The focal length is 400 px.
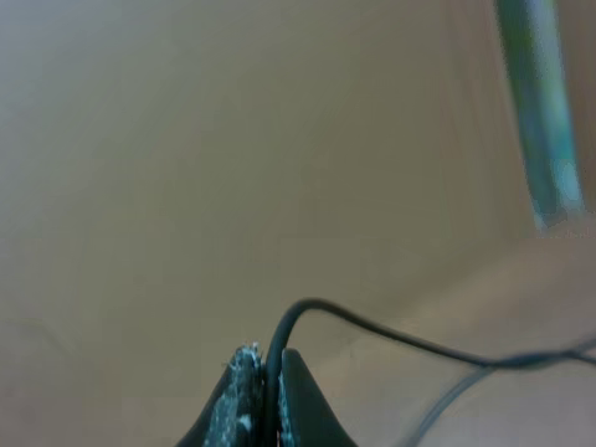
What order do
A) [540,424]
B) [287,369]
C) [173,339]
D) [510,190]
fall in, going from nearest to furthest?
[287,369], [540,424], [173,339], [510,190]

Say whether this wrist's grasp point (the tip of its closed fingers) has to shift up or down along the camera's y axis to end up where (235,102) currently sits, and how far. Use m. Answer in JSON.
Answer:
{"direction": "up", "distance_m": 0.170}

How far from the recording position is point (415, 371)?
0.548m

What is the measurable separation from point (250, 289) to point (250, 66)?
0.285m

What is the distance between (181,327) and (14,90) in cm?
34.2

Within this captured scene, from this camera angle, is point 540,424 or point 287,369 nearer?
point 287,369

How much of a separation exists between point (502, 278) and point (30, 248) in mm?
628

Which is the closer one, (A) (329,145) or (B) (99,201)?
(B) (99,201)

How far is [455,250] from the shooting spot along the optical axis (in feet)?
2.011

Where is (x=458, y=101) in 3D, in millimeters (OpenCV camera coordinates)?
(204, -156, 521)

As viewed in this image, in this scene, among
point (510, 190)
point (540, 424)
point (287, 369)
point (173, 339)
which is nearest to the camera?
point (287, 369)

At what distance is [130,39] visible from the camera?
39.6 cm

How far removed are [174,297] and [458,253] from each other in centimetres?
41.8

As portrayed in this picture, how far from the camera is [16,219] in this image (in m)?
0.435

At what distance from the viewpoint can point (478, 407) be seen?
0.477m

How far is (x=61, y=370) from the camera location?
1.716 ft

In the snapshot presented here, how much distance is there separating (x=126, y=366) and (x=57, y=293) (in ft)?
0.466

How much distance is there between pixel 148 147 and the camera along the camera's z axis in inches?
17.42

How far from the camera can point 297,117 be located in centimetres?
47.3

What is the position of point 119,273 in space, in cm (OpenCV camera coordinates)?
(-22.3, 6.3, 49.2)

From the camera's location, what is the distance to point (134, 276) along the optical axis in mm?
498

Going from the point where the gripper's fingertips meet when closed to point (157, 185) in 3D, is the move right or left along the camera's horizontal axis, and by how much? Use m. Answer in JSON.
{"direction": "left", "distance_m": 0.159}

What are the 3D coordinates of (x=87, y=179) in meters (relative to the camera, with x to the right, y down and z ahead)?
(-0.236, -0.049, 0.439)

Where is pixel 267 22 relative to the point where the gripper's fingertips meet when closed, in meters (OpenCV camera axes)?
(-0.027, -0.247, 0.330)

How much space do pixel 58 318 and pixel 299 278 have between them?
1.035 feet

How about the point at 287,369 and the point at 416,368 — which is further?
the point at 416,368

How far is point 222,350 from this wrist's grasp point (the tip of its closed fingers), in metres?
0.513
